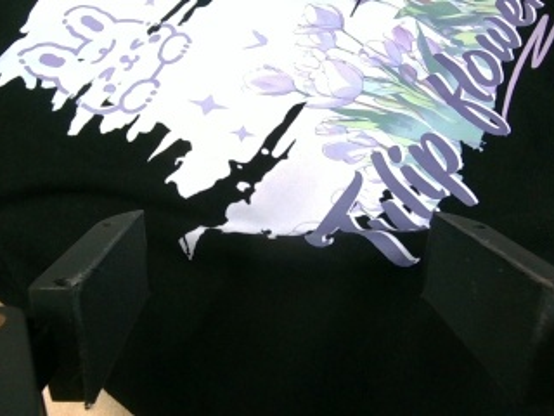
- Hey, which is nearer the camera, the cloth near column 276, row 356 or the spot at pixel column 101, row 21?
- the cloth near column 276, row 356
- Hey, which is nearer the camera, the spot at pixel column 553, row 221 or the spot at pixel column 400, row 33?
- the spot at pixel column 553, row 221
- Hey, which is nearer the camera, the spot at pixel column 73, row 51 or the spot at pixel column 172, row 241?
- the spot at pixel column 172, row 241
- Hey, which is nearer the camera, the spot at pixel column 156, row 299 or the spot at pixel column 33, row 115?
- the spot at pixel column 156, row 299
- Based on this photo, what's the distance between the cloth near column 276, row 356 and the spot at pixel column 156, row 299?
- 45 millimetres
